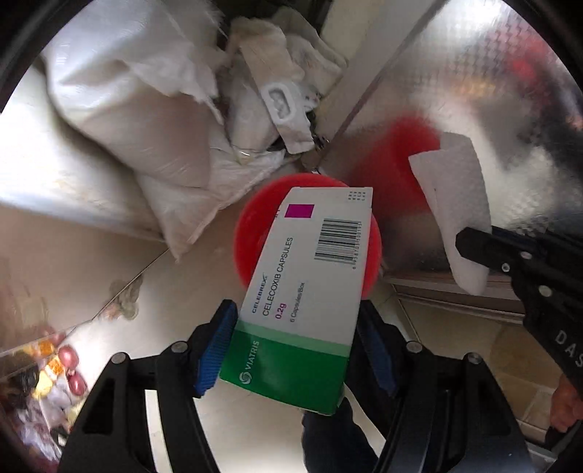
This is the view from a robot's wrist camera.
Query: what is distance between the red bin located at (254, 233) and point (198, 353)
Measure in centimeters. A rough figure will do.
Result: 25 cm.
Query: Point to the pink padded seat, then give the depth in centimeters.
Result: I can't tell, because I don't see any pink padded seat.
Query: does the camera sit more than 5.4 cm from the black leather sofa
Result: I don't see any black leather sofa in this image.
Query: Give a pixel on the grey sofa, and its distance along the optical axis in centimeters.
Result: There isn't a grey sofa in this view.
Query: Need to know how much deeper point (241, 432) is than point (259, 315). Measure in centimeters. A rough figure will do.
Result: 38 cm.
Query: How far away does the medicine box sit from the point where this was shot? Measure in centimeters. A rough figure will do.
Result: 10 cm.
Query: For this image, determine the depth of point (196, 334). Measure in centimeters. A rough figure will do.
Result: 8 cm.
